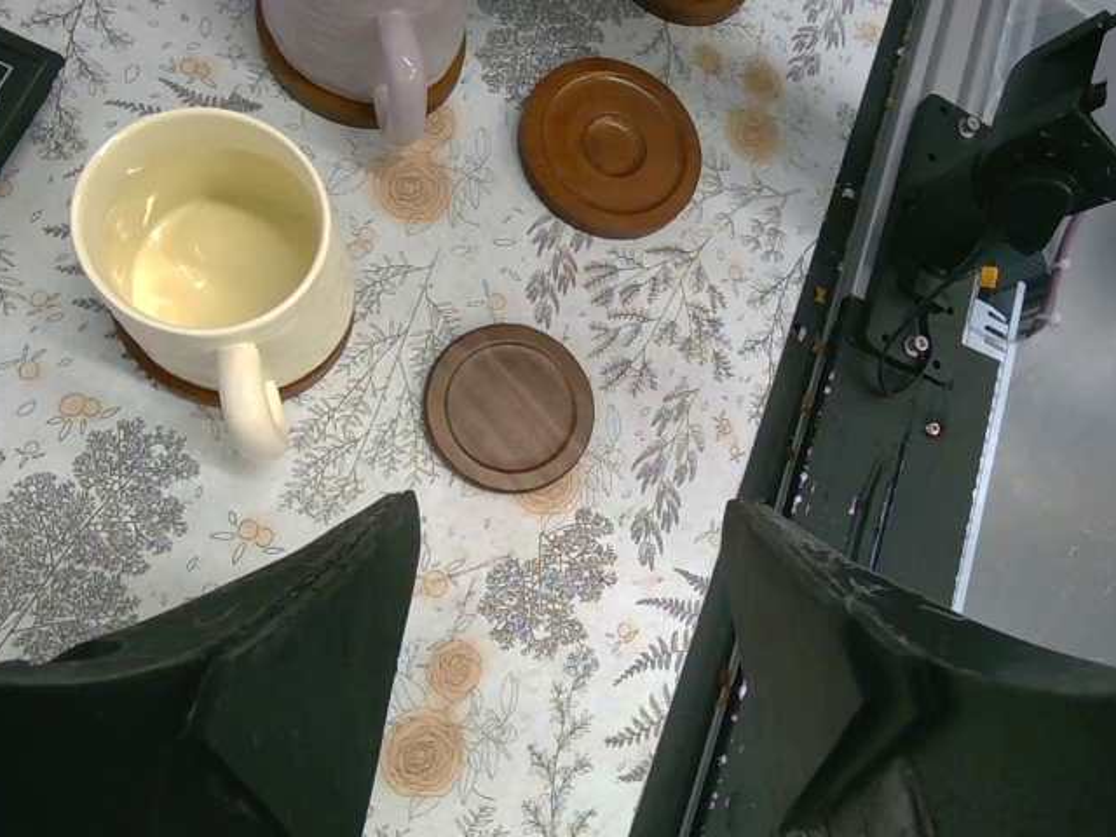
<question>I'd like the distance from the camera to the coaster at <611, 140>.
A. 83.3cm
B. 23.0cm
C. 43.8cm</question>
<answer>C.</answer>
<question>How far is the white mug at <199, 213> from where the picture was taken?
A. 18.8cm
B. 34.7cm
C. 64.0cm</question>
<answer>B.</answer>
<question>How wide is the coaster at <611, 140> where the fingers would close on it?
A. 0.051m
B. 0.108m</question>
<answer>B.</answer>
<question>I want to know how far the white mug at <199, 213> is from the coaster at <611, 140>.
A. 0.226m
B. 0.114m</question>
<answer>A.</answer>
